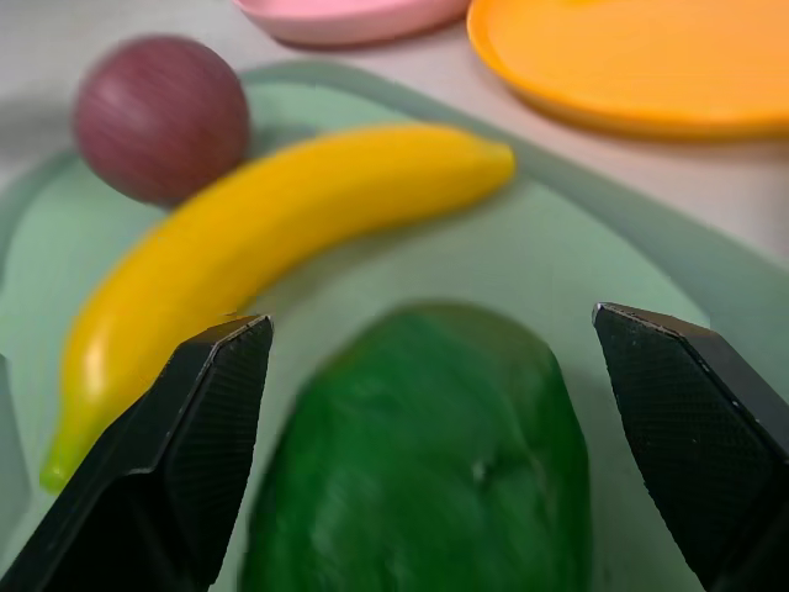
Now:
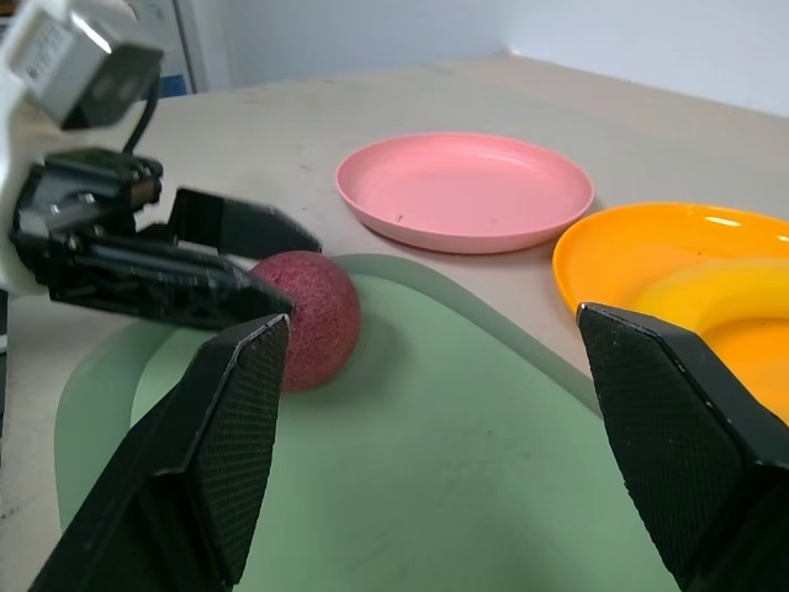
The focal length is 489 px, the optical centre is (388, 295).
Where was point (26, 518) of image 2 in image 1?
out of view
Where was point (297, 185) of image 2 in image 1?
[215, 20]
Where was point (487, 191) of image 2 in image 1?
out of view
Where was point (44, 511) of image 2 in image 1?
out of view
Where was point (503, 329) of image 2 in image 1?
[416, 105]
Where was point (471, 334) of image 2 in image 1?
[378, 116]
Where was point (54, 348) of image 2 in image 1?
out of view
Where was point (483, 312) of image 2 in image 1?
[396, 93]
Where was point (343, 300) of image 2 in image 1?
[189, 80]
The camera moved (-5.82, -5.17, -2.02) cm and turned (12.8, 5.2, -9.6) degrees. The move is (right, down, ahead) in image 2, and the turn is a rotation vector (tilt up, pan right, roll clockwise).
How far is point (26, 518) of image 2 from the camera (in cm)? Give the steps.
Match in image 1: out of view, so can't triangulate
Estimated depth ~ 17.0 cm
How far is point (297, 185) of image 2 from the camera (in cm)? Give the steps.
Match in image 1: (215, 20)
Lens distortion: small
Corrected for the turn = (215, 20) rotated by (-12.8, -5.2, 9.6) degrees = (220, 117)
Parallax in x = 220 - 297 = -77 px
Pixels from centre = 220 - 388 = -168 px
Depth = (focal length * move right - pixels from centre * move ahead) / parallax = (489 * (-5.82) - (-168) * (-2.02)) / (-77) = (-2845.98 - 339.36) / (-77) = -3185.34 / (-77) = 41.4 cm
